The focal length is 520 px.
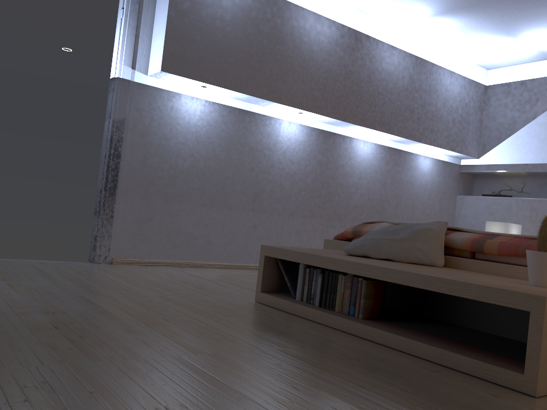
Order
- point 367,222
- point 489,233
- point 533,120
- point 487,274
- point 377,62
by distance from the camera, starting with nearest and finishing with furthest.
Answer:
point 487,274
point 489,233
point 367,222
point 377,62
point 533,120

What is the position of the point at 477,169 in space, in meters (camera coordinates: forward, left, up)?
(5.92, -2.29, 0.39)

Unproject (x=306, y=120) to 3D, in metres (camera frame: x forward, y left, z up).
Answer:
(4.69, -0.30, 0.75)

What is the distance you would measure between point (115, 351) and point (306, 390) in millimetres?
586

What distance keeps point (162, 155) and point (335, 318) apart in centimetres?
211

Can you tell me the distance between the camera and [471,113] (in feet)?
19.0

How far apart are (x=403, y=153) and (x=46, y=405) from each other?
4.85 m

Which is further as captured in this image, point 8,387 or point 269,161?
point 269,161

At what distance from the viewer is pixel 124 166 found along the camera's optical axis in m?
3.71

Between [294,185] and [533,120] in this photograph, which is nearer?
[294,185]

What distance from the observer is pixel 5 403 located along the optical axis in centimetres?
109

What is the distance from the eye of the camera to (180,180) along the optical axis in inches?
156

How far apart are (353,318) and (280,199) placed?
2345 mm

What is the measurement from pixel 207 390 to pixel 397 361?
2.64ft

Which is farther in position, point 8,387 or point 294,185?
point 294,185

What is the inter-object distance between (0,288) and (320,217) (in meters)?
3.01

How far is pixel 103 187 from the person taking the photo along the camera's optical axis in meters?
3.62

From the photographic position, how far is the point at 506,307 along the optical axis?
225 centimetres

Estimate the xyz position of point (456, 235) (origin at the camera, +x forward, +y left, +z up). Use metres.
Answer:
(2.73, -0.95, -0.16)

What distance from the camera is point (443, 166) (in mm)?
5897

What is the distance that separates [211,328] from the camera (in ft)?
6.66

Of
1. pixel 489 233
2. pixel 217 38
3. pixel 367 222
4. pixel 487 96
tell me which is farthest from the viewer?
pixel 487 96

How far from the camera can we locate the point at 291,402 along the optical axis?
1.31m
